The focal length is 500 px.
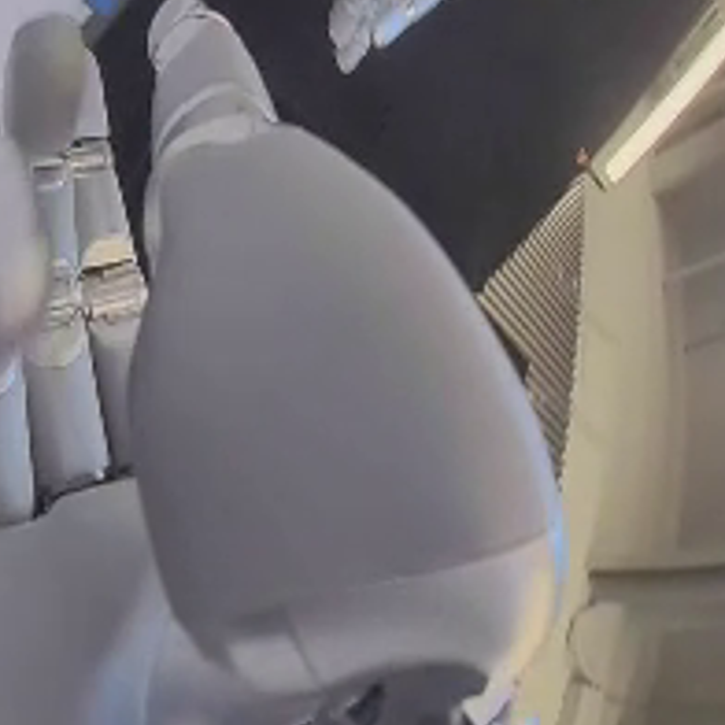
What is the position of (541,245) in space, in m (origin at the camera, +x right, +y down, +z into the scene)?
(0.777, -0.354, 2.121)

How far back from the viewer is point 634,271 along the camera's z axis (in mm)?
2786

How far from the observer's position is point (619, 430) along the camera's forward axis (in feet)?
8.110

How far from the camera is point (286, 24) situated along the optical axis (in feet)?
3.373

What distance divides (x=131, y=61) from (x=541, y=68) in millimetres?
950

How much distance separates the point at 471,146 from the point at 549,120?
0.678 ft

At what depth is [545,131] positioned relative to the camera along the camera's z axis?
3.930 feet

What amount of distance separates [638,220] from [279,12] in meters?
2.722

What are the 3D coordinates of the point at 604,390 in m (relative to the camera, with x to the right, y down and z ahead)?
(1.159, 0.157, 2.380)

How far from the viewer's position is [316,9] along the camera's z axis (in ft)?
3.290

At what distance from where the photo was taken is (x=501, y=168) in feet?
4.115

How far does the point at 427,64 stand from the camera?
3.603ft

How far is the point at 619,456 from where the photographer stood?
2452 millimetres

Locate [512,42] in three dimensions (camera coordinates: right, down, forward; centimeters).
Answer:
(38.3, -56.0, 107.0)

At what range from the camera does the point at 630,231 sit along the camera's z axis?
2829mm
